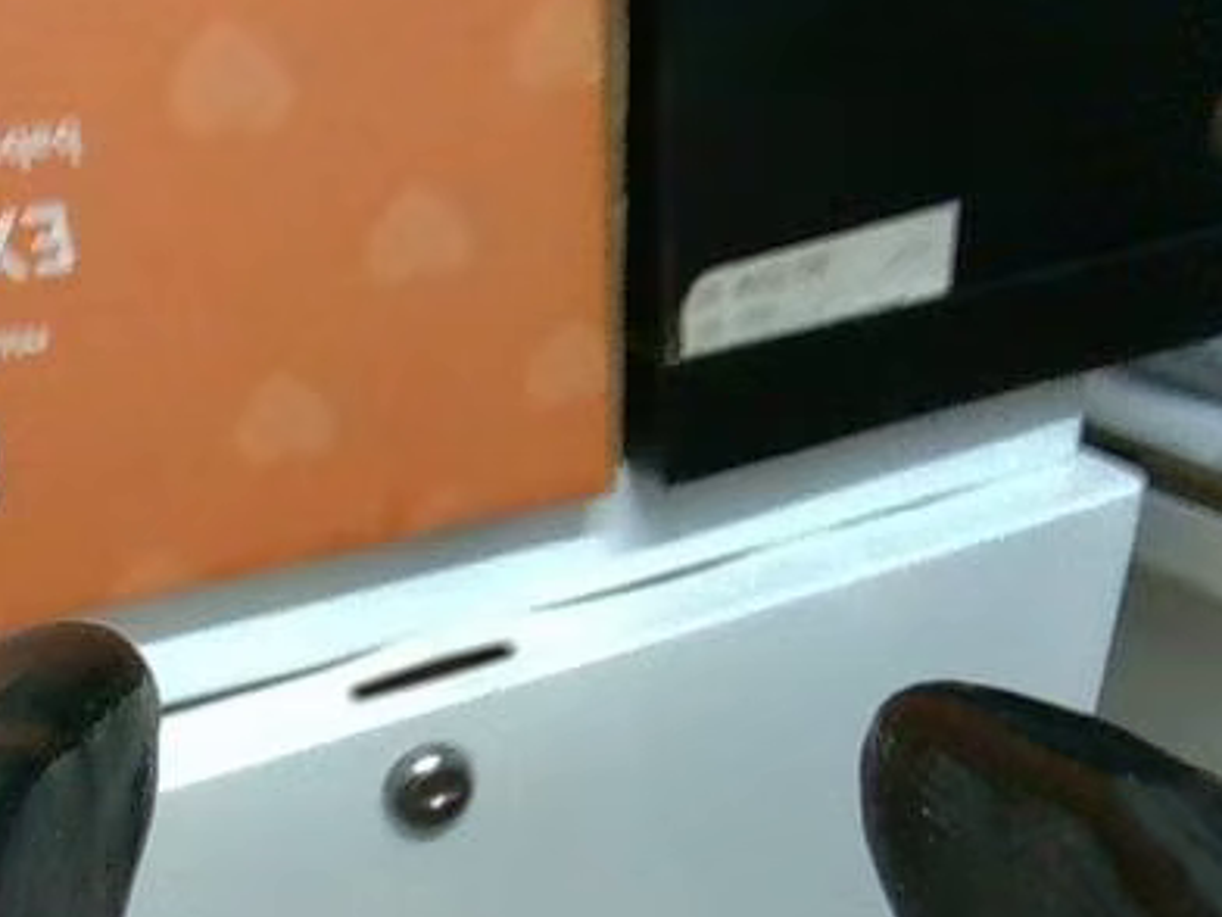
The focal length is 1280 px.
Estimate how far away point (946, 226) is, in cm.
29.4
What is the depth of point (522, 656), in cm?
30.2
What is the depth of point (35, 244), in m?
0.238
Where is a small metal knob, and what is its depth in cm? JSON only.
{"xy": [431, 793], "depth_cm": 31.1}
